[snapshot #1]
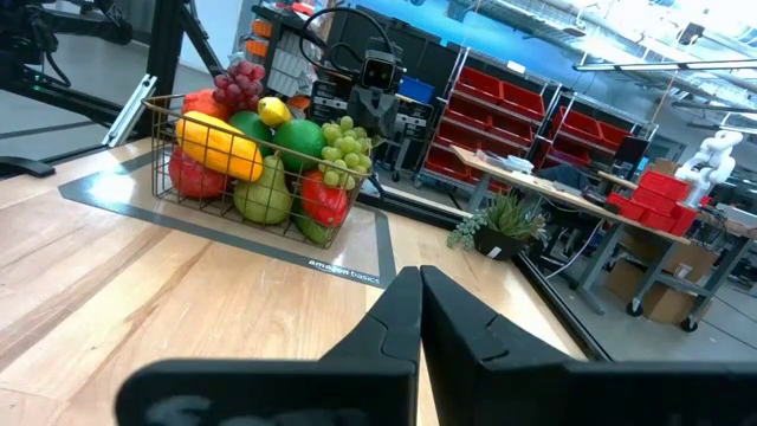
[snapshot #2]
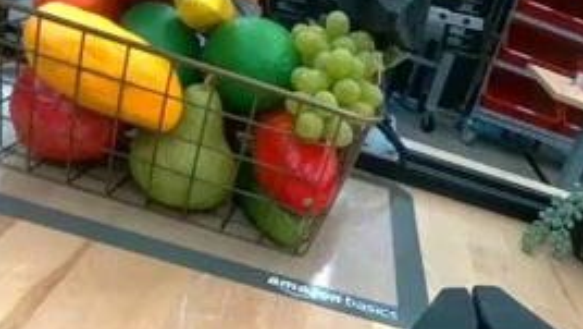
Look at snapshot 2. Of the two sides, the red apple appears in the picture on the left.
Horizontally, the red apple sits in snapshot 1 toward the left.
